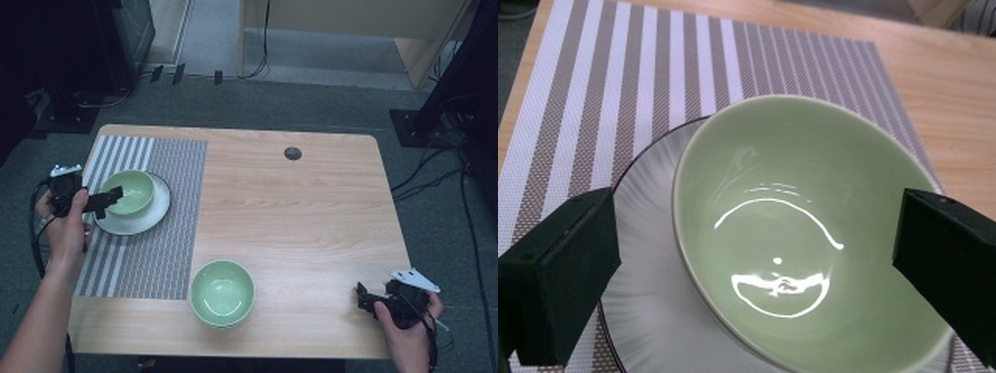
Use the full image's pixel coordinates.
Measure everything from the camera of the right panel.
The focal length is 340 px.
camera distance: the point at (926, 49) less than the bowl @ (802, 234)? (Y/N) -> N
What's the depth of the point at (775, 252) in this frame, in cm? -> 19.5 centimetres
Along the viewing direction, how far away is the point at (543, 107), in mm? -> 208 millimetres
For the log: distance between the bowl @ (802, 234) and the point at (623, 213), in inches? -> 4.0 inches
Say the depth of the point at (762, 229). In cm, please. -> 19.9 centimetres
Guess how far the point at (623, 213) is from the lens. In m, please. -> 0.162 metres
